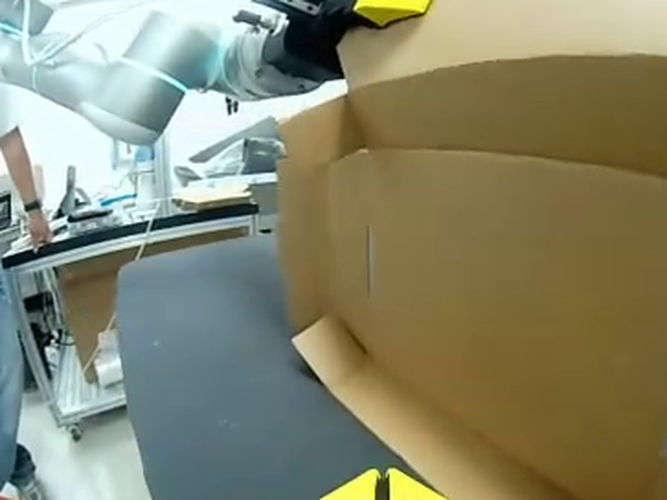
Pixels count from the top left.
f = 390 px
Quick one: depth of the spot at [226, 317]?
Its depth is about 36.9cm.
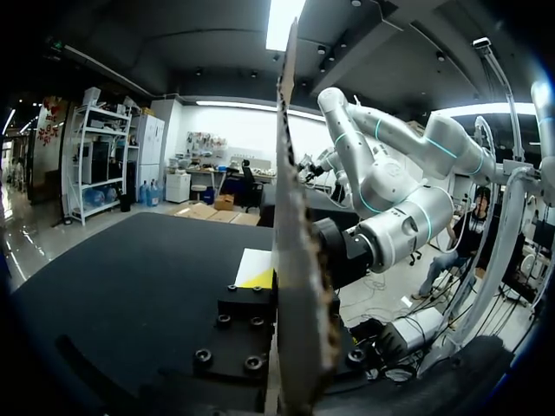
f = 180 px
Quick one: depth of the spot at [408, 278]?
Its depth is about 172.5cm.
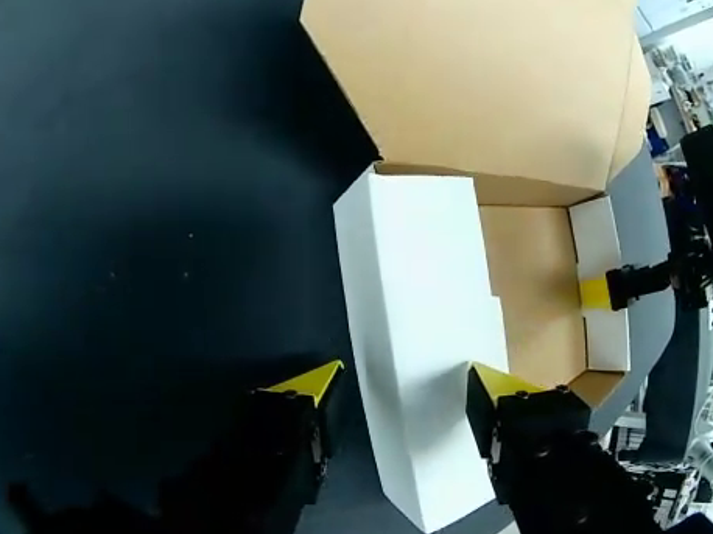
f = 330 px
Quick one: depth of the spot at [394, 424]?
Its depth is about 10.8cm.
